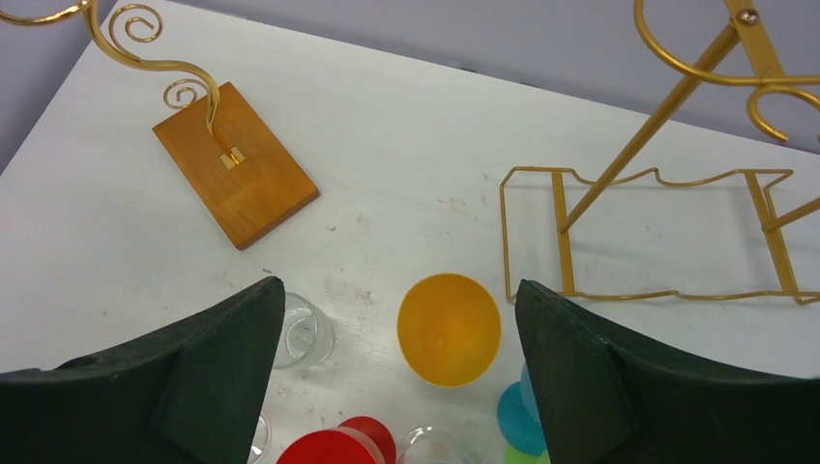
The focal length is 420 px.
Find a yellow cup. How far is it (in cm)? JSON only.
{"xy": [448, 313], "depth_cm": 34.7}
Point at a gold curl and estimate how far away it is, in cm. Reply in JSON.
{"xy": [770, 89], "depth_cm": 18.7}
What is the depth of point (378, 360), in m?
0.470
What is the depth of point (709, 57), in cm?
22.5
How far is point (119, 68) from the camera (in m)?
0.604
